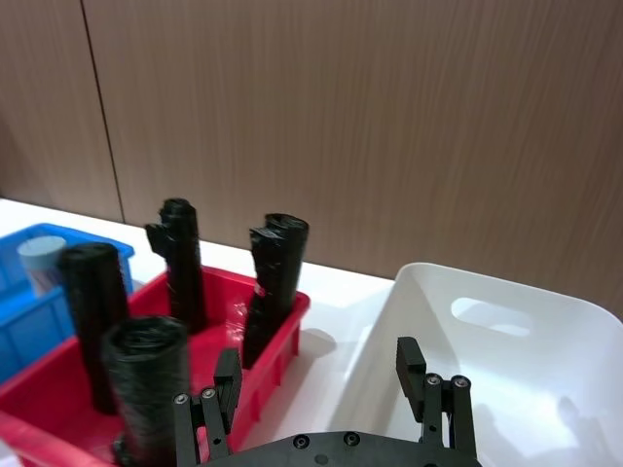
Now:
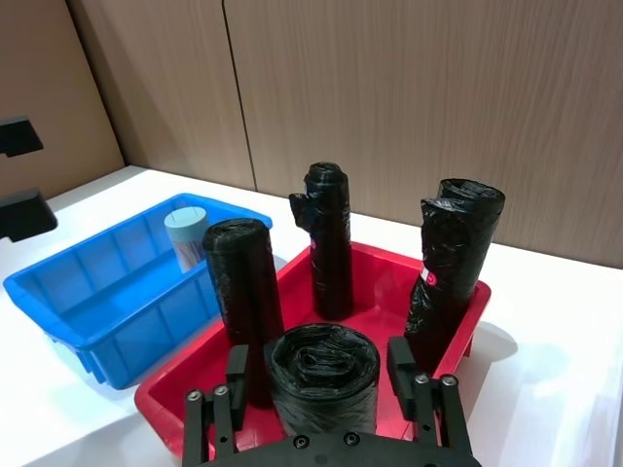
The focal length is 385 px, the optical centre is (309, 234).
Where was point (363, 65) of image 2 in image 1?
[221, 117]
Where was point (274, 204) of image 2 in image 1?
[137, 235]
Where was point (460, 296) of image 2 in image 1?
[283, 304]
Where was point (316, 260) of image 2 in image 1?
[171, 282]
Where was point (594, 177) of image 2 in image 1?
[392, 215]
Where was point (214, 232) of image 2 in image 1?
[67, 253]
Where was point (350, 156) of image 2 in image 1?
[212, 192]
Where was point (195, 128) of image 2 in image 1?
[58, 159]
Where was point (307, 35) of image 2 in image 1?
[171, 87]
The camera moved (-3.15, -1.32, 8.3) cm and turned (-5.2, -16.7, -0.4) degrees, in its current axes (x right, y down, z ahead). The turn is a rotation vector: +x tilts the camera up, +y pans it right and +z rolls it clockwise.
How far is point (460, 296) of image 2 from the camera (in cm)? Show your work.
Match in image 1: (283, 304)
Lens distortion: small
Corrected for the turn = (283, 304) rotated by (5.2, 16.7, 0.4) degrees = (396, 270)
Shift in x = 396 − 460 = -64 px
Pixels from centre = 396 − 309 = 87 px
Depth = (focal length × move right − pixels from centre × move ahead) / shift = (385 × (-3.15) − 87 × 8.3) / (-64) = (-1212.75 − 722.1) / (-64) = -1934.85 / (-64) = 30.2 cm
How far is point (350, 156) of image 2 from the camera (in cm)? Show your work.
Match in image 1: (212, 192)
Lens distortion: small
Corrected for the turn = (212, 192) rotated by (5.2, 16.7, 0.4) degrees = (326, 157)
Shift in x = 326 − 350 = -24 px
Pixels from centre = 326 − 309 = 17 px
Depth = (focal length × move right − pixels from centre × move ahead) / shift = (385 × (-3.15) − 17 × 8.3) / (-24) = (-1212.75 − 141.1) / (-24) = -1353.85 / (-24) = 56.4 cm
